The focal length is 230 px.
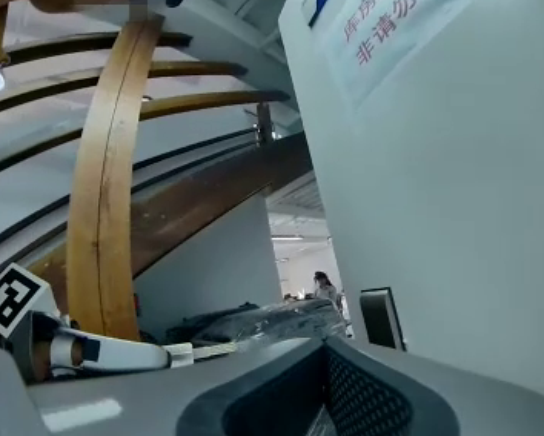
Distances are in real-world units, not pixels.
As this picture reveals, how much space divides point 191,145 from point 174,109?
185.9cm

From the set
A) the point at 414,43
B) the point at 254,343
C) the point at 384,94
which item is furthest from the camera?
the point at 254,343

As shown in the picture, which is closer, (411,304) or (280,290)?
(411,304)

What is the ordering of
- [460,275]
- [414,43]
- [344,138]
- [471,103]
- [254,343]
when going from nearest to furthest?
[471,103] → [460,275] → [414,43] → [344,138] → [254,343]

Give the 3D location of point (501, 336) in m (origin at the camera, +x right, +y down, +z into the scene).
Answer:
(0.221, 0.120, 0.141)

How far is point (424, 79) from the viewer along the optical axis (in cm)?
21.1

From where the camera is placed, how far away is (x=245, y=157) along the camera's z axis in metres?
1.112

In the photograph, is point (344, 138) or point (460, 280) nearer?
point (460, 280)

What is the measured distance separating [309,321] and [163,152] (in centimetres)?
217.5

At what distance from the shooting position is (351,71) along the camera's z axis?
13.12 inches

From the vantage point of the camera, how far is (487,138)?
0.153 meters

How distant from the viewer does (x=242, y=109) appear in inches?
128.07

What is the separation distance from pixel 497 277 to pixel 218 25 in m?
1.307

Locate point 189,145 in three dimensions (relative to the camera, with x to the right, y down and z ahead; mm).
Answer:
(-924, -801, 2564)

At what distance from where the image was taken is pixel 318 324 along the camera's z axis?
99.9cm

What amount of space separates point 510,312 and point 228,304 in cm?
242.0

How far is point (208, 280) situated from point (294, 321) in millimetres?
1531

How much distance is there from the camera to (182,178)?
87.1 centimetres

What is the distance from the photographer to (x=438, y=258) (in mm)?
217

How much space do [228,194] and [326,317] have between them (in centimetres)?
72.9

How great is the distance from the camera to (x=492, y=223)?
0.156 metres

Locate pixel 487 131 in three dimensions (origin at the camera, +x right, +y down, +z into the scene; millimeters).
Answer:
(196, -88, 152)

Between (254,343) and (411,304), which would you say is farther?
(254,343)
